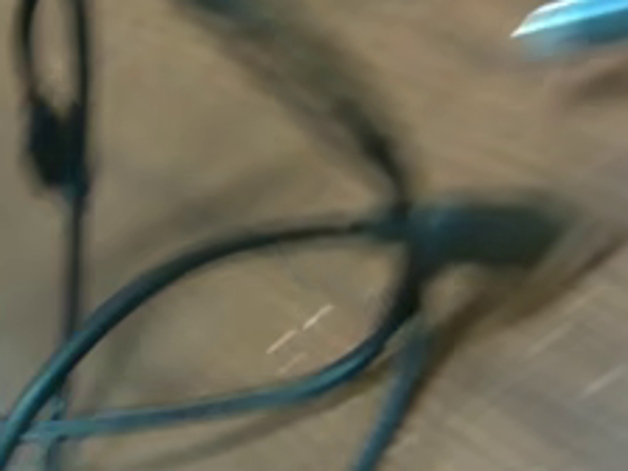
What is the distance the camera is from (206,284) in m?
0.244

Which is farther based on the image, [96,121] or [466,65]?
[96,121]

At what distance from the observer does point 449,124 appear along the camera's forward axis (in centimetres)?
22.3

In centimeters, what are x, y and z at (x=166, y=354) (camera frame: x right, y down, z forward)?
(-3.9, 3.2, 24.1)

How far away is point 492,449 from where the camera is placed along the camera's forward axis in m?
0.184

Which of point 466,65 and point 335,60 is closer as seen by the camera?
point 466,65

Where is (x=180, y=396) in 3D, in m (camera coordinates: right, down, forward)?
(-0.034, 0.041, 0.232)

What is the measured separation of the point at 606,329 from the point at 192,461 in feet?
0.320

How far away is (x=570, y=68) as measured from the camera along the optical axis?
21.2cm

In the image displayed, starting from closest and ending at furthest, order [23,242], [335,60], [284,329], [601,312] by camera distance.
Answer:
[601,312] → [284,329] → [335,60] → [23,242]

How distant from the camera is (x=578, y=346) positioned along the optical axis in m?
0.184

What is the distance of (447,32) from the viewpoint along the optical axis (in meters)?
0.236

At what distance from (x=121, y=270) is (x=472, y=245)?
0.108m

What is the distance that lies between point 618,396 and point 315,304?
7.0 centimetres

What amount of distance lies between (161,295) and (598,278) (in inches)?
4.49

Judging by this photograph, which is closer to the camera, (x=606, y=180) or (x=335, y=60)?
(x=606, y=180)

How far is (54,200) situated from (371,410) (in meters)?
0.151

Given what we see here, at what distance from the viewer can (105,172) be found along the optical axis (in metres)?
0.292

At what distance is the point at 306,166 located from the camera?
242 millimetres

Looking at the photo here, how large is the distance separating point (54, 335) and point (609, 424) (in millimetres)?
161

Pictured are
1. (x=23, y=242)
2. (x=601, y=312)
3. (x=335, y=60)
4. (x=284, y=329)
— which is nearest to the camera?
(x=601, y=312)

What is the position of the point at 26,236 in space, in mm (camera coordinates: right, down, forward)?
(-99, 0, 302)

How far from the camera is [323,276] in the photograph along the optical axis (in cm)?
22.4
